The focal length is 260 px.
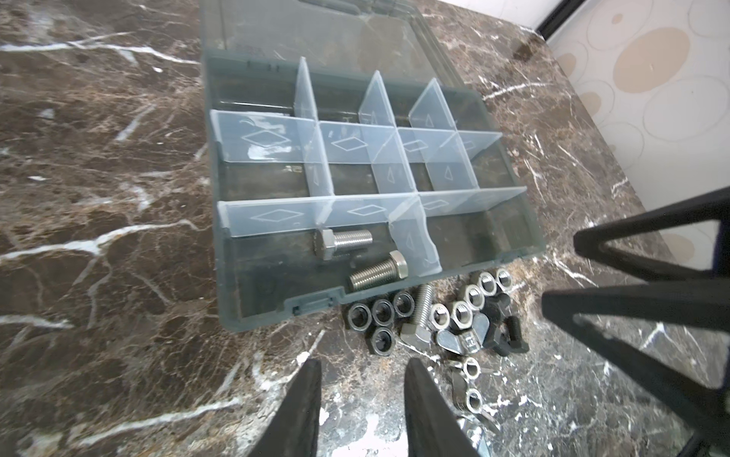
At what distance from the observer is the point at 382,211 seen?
22.7cm

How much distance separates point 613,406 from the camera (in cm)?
28.9

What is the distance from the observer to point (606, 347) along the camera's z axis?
0.121m

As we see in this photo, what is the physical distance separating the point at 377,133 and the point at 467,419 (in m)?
0.246

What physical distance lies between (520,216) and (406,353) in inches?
7.34

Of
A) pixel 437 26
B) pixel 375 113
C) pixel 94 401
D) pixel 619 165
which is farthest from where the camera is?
pixel 619 165

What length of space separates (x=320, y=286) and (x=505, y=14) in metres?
0.714

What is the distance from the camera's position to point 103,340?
15.7 centimetres

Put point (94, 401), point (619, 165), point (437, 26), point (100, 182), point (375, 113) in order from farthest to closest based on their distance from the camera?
point (619, 165) → point (437, 26) → point (375, 113) → point (100, 182) → point (94, 401)

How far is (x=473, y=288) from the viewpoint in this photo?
25.9cm

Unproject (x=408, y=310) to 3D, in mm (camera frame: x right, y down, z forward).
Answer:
(40, 69, 229)

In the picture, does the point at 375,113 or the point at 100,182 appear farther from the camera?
the point at 375,113

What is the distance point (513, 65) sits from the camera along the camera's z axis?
19.44 inches

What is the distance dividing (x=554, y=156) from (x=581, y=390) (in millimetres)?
327

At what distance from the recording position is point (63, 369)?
0.147 meters

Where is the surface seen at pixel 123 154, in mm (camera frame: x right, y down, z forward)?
(-183, -52, 196)

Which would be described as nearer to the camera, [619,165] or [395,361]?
[395,361]

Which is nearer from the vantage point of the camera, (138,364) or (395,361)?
(138,364)

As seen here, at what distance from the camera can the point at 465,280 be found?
27.4 cm

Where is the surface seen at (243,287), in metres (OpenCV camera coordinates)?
(-0.089, 0.042, 0.192)

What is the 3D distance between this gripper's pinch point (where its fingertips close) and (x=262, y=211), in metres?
0.118

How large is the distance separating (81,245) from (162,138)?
0.092 m

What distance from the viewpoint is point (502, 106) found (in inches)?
16.76

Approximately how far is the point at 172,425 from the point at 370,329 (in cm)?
14.1

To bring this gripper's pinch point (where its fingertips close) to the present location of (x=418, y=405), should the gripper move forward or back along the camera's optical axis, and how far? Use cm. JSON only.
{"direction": "back", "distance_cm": 2.2}

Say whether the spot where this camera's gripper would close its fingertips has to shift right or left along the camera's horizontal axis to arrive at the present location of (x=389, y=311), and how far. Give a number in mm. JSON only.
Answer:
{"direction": "right", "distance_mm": 24}

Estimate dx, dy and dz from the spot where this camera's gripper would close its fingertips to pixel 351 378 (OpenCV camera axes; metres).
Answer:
(-0.008, 0.059, 0.107)
